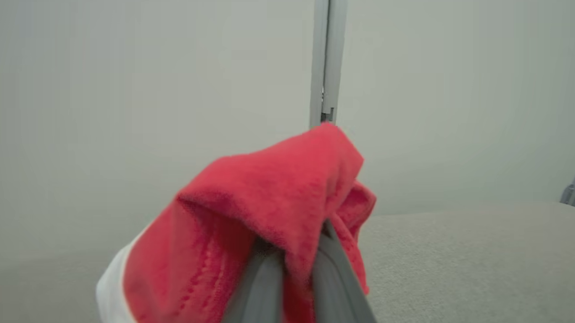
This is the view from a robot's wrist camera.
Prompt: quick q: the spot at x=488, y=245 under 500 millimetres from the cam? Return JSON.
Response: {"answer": true}

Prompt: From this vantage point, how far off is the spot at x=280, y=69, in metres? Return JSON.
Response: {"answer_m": 0.636}

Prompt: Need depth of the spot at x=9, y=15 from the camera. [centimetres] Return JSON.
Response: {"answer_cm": 51.1}

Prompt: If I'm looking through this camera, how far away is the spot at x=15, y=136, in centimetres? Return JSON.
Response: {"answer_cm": 58.3}

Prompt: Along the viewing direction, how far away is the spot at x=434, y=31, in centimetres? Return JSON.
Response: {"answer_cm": 65.9}

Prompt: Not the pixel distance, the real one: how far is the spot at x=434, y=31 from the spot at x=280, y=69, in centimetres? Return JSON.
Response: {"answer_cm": 39.2}

